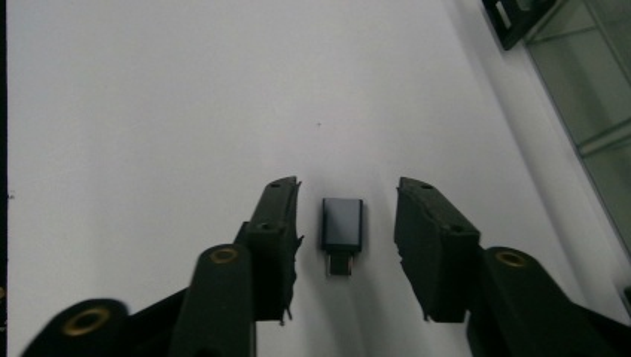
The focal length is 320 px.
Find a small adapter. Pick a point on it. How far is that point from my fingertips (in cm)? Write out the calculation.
Where the fingertips would meet: pixel (340, 197), depth: about 11.2 cm
Small adapter: pixel (340, 241), depth: about 11.0 cm
Forward = object depth - fingertip depth = 11.0 - 11.2 = -0.2 cm
Right of the fingertips: about 0.0 cm
Down from the fingertips: about 1.5 cm
Distance = sqrt(forward^2 + right^2 + down^2) = sqrt((-0.2)^2 + 0.0^2 + 1.5^2) = 1.5 cm
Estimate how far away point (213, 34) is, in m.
0.15
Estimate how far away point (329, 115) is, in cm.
13.1
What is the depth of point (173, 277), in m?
0.12
